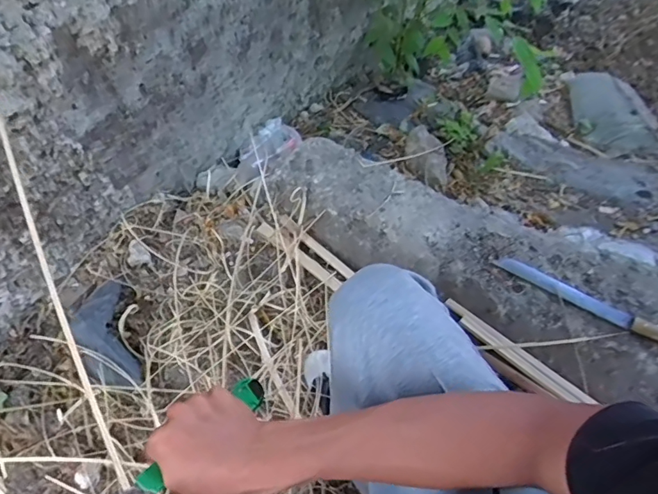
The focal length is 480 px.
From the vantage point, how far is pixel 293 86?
130.2 cm

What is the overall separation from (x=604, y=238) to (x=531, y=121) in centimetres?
56.9

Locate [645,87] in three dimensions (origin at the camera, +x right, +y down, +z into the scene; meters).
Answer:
(1.203, -0.606, 1.871)

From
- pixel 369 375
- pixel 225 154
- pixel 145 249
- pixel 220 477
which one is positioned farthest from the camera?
pixel 225 154

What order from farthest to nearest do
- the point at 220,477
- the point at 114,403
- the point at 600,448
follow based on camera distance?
the point at 114,403
the point at 220,477
the point at 600,448

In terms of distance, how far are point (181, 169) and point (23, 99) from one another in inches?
15.46

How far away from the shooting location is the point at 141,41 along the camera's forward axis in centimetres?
80.3

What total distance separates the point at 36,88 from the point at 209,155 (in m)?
0.45

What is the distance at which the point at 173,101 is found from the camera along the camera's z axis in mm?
935

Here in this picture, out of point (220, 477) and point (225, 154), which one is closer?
point (220, 477)

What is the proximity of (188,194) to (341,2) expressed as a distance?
0.69m

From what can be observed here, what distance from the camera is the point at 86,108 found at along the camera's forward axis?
0.77 metres

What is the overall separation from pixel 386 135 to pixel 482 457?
1.08 m

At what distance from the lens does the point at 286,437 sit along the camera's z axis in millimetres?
411

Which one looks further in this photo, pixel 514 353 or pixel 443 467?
pixel 514 353

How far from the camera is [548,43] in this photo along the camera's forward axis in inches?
87.03

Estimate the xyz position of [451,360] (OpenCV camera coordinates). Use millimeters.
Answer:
(119, 110, 474)

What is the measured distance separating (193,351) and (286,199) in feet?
1.14

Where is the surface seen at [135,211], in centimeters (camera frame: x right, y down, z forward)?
(-39.0, -7.1, 96.5)

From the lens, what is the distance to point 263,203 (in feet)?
3.27

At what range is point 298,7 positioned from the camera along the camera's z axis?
114.9cm

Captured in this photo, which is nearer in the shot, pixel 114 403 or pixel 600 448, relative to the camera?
pixel 600 448

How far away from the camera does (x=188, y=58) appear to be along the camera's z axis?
2.989 feet
